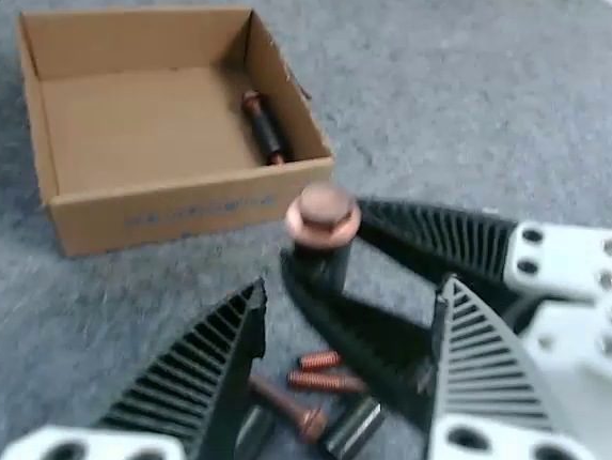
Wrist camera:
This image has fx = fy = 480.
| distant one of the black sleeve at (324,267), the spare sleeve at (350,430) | spare sleeve |
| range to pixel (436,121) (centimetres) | 39.5 |
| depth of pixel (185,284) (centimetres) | 27.0 |
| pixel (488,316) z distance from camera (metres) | 0.108 |
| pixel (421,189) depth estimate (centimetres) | 34.9 |
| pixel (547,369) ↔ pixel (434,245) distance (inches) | 1.9 |
